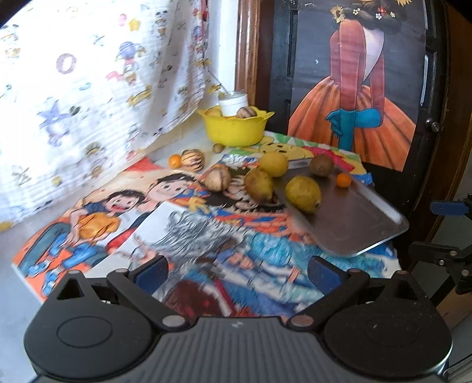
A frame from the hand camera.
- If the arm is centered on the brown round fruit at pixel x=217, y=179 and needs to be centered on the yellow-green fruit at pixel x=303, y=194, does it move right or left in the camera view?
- Right
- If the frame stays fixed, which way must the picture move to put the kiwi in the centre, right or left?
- Left
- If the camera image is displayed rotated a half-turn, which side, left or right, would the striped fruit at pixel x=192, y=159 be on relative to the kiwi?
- Right
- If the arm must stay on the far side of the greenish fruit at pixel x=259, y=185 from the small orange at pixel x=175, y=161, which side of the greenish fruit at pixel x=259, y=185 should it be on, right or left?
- Right
